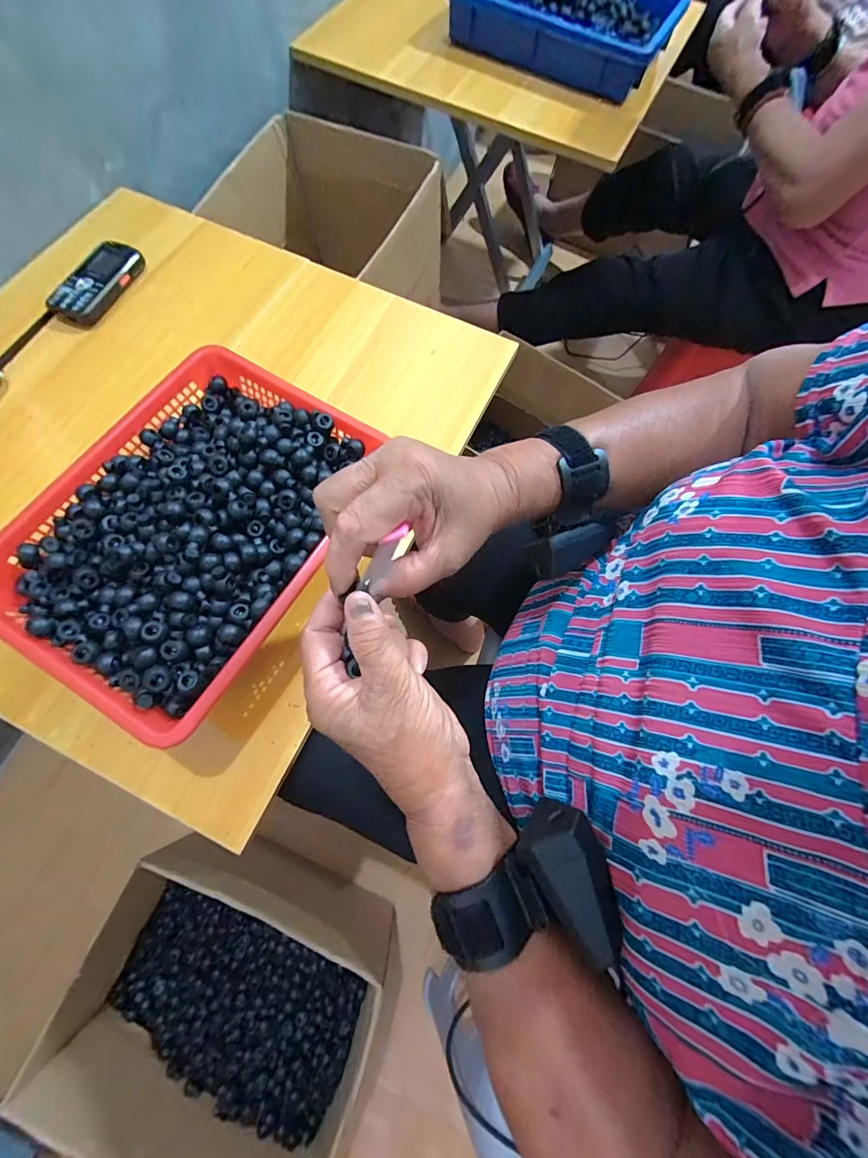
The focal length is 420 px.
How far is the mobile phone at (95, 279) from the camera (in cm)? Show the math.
Opposite edges: (132, 246), (61, 321)
Real size across the view ≈ 12.0 cm
Apparent size = √((132 - 61)² + (321 - 246)²) = 103 px
Distance from the camera = focal length · real size / apparent size = 420 · 12.0 / 103 = 48.9 cm
